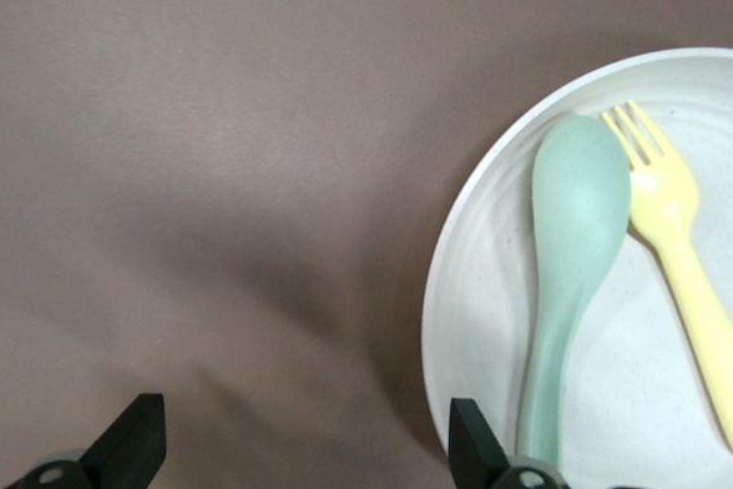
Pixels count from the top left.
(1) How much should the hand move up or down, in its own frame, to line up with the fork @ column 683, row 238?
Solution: 61 mm up
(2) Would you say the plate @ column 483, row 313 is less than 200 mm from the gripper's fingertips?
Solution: yes
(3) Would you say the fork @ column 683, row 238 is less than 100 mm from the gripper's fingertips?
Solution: no
